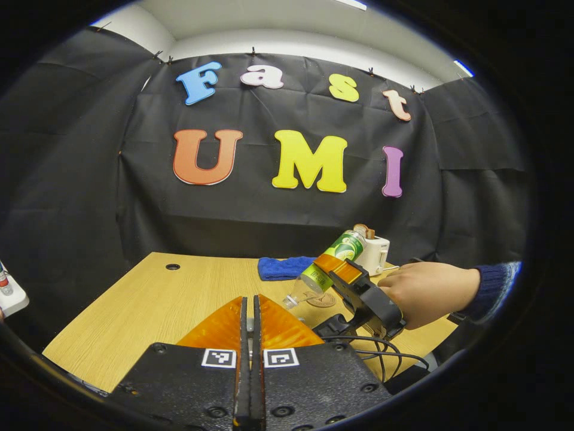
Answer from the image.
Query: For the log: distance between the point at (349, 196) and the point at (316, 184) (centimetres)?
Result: Around 17.0 cm
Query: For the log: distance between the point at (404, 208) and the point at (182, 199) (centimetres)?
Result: Around 106.4 cm
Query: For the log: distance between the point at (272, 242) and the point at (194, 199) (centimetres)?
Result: Around 38.3 cm
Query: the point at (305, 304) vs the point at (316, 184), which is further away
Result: The point at (316, 184)
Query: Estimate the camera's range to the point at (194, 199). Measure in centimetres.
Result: Around 70.7 cm
